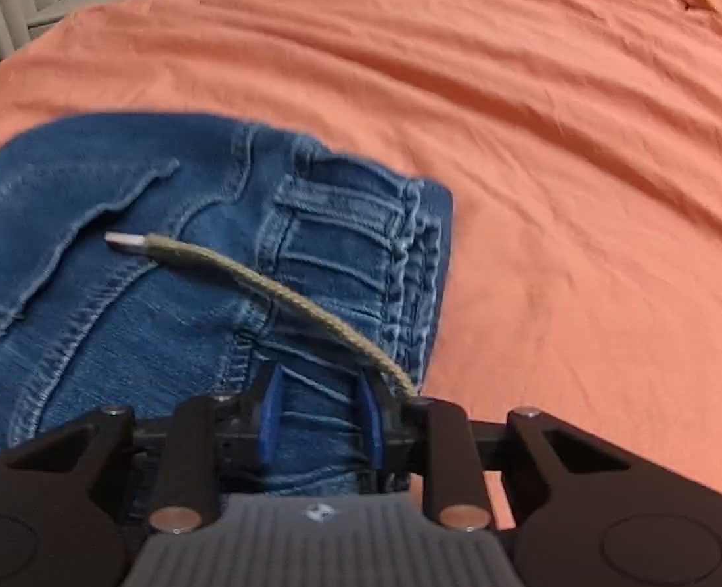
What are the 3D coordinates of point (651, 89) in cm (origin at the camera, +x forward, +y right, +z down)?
(35.3, 26.2, -17.4)

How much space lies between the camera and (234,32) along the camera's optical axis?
38.8cm

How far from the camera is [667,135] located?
1.010 ft

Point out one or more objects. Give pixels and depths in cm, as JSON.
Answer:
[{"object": "khaki drawstring", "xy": [261, 288], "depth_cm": 16.5}]

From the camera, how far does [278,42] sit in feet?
1.218

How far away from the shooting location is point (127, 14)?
0.485 meters

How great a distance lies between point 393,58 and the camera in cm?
35.6

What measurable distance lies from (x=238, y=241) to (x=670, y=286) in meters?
0.215

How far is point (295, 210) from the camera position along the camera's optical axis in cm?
19.5

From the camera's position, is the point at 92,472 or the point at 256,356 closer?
the point at 92,472

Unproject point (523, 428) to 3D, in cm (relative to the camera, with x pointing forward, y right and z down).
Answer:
(8.7, 3.1, 2.6)

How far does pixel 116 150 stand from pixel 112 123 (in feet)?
0.119

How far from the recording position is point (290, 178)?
205 mm

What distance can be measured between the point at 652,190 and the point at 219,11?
0.447 meters

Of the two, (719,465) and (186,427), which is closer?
(186,427)

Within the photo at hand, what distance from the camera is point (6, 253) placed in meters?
0.188

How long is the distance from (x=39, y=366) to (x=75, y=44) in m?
0.477

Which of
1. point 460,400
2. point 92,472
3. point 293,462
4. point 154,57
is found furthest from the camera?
point 154,57
